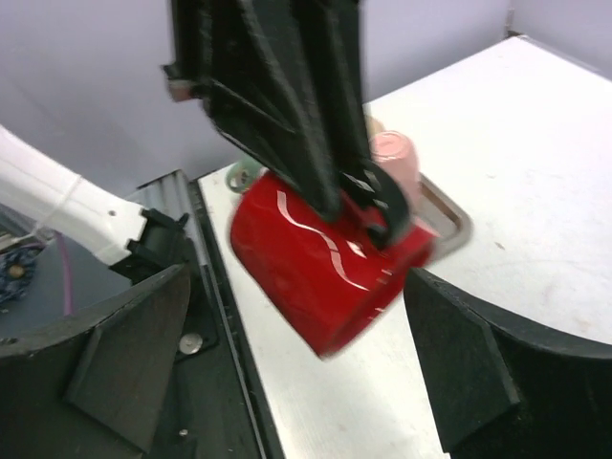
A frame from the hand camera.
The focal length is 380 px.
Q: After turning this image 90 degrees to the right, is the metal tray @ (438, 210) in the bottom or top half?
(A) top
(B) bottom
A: B
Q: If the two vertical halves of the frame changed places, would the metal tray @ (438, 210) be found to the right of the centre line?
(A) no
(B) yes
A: A
